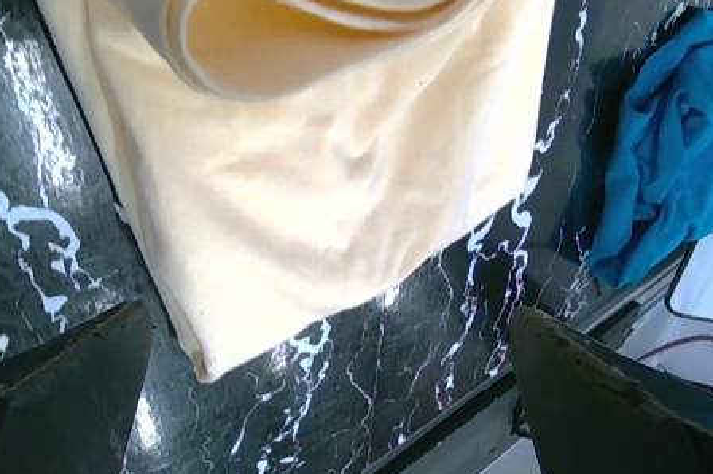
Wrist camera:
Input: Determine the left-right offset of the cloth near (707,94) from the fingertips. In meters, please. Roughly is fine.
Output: Right 0.24 meters.
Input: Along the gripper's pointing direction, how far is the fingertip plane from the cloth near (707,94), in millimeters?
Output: About 252 millimeters.
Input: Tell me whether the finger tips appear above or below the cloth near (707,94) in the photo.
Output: Below.
